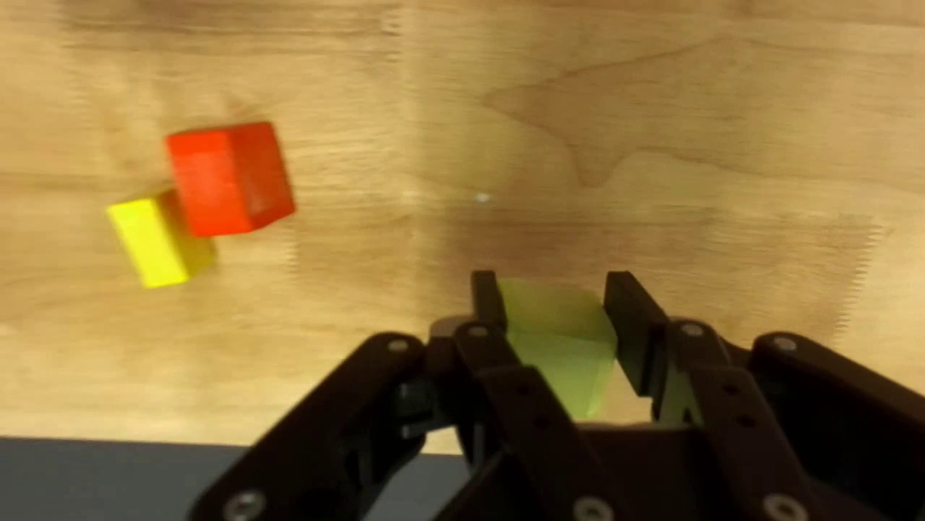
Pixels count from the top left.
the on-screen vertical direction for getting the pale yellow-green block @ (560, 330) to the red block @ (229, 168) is up
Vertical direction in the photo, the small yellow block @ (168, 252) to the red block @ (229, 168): up.
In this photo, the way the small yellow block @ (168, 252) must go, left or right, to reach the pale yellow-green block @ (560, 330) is right.
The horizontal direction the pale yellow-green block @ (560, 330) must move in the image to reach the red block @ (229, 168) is left.
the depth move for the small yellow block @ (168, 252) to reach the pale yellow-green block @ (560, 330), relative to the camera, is closer
